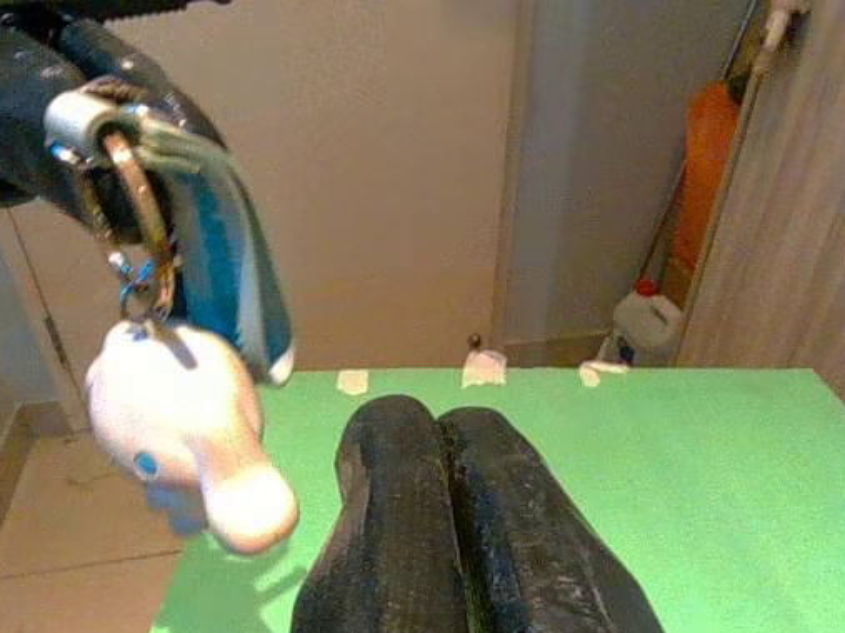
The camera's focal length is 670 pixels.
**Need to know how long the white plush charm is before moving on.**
4.2 cm

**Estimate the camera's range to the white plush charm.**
11.6 cm

